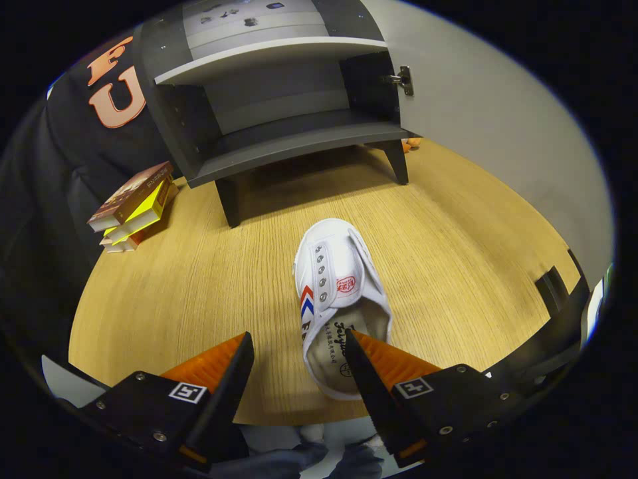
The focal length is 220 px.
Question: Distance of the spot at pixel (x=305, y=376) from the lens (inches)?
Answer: Roughly 7 inches.

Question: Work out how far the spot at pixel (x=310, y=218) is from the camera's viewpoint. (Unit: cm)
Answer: Roughly 36 centimetres.

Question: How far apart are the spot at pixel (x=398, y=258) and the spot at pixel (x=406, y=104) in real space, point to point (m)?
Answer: Roughly 0.27 metres.

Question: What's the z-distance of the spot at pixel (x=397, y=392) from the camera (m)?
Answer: Roughly 0.06 metres.

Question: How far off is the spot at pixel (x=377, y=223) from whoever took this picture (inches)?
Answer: Roughly 13 inches.

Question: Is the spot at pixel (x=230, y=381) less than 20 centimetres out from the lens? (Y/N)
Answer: Y.

